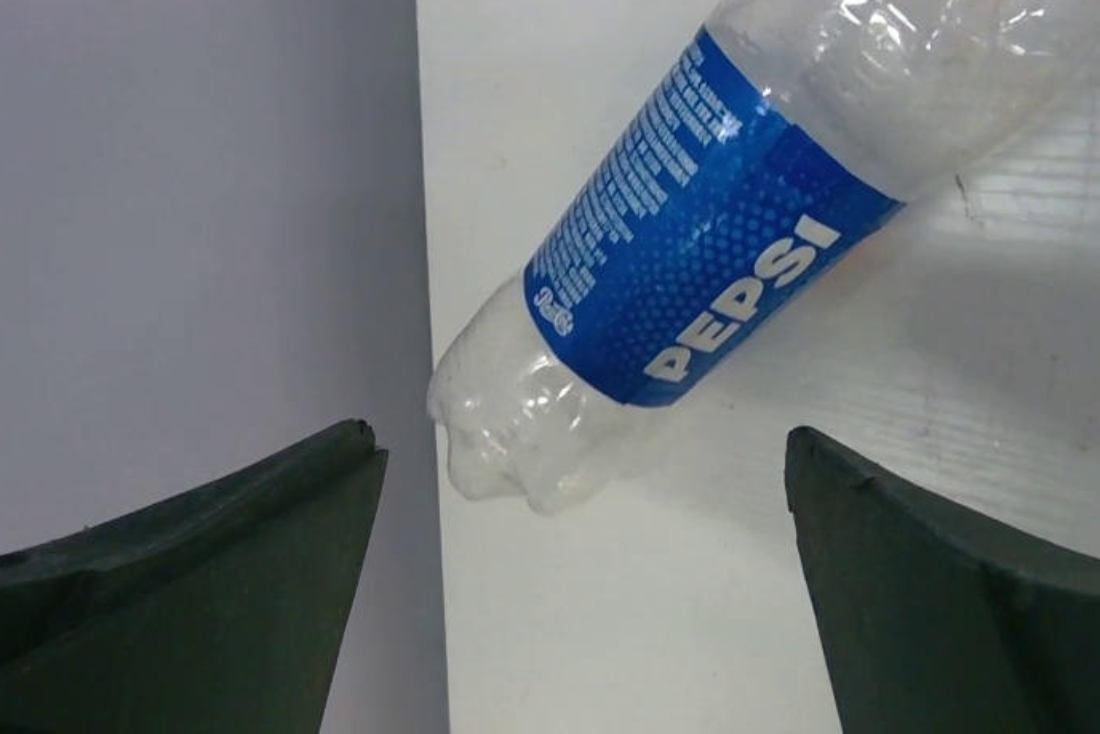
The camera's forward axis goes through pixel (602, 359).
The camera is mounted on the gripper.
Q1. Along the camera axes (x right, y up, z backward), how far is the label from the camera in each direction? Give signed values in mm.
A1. (23, 29, -139)

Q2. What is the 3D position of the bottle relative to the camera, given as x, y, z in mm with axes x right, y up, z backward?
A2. (47, 52, -127)

